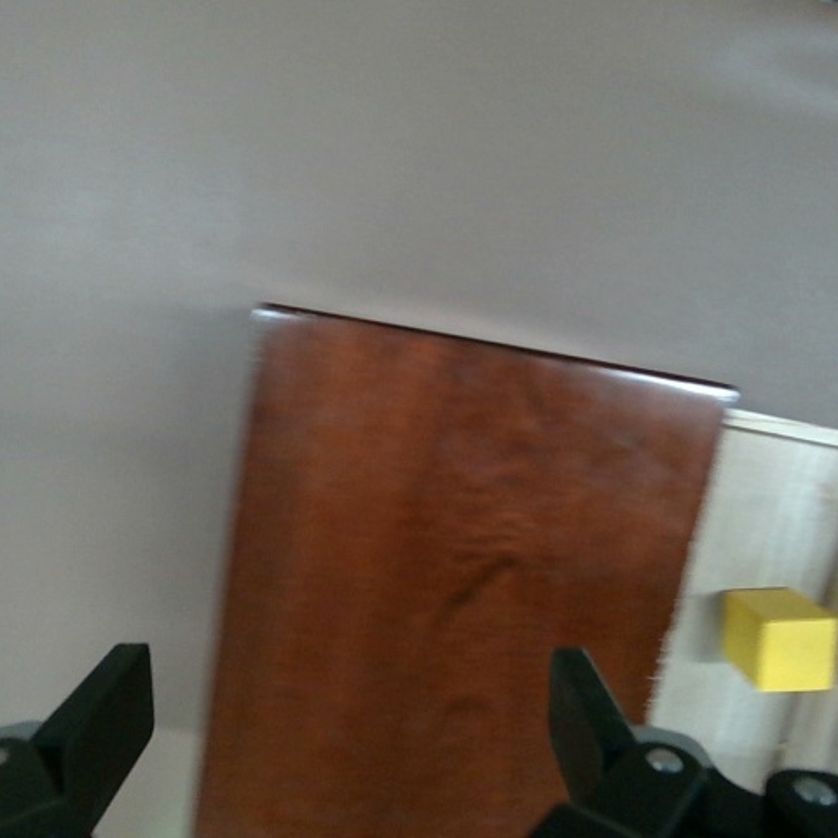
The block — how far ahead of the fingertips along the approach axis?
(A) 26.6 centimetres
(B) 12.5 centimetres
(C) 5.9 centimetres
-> (A)
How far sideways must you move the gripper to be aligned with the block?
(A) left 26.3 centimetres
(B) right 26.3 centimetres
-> (B)
